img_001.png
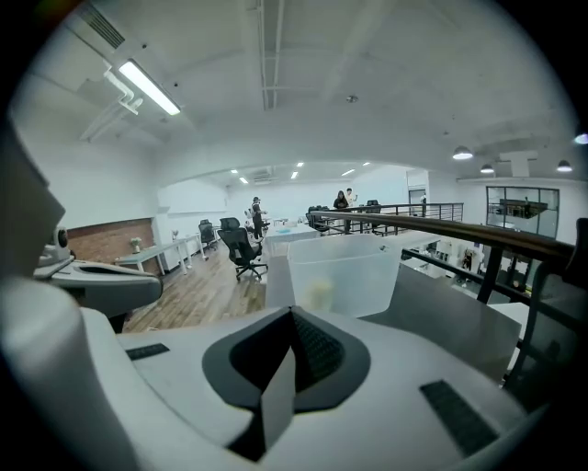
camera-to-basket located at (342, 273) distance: 0.4 m
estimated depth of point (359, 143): 2.6 m
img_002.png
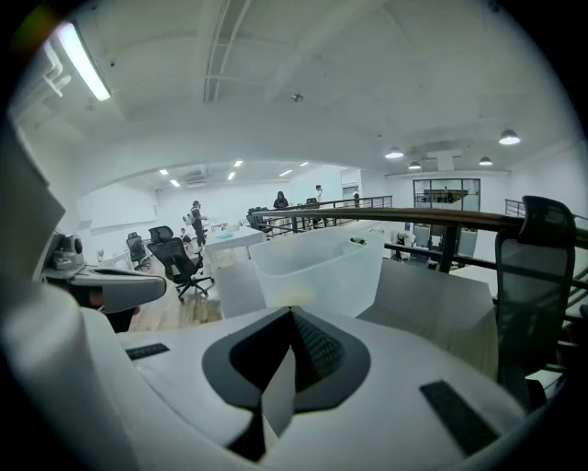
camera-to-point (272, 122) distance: 2.4 m
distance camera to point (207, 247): 1.6 m
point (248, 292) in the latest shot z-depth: 0.6 m
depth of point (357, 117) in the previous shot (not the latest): 2.3 m
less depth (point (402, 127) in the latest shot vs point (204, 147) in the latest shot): point (204, 147) in the latest shot
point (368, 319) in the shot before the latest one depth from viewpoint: 0.4 m
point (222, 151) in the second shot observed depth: 2.2 m
